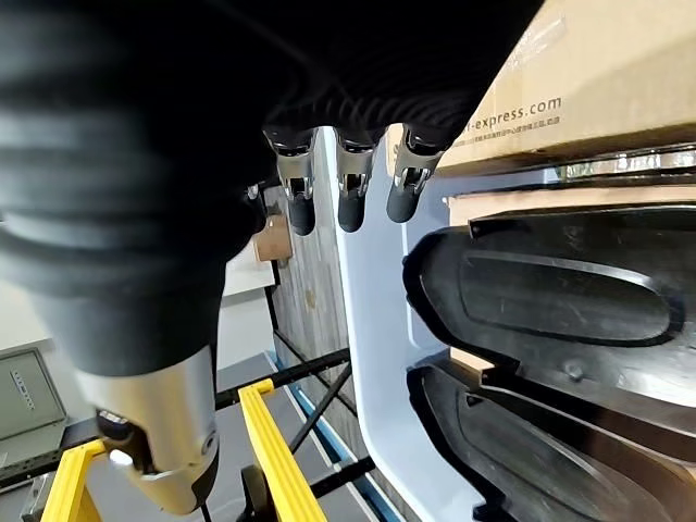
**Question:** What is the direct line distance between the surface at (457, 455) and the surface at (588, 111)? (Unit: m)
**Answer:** 0.379 metres.

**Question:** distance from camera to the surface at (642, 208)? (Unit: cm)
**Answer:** 21.6 centimetres.

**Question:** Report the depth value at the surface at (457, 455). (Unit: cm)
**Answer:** 41.7 centimetres.

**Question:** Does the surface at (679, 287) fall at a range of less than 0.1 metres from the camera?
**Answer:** No.

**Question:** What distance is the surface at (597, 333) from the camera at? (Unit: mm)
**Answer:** 258 millimetres.

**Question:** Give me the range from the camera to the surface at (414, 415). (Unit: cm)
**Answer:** 48.0 centimetres.

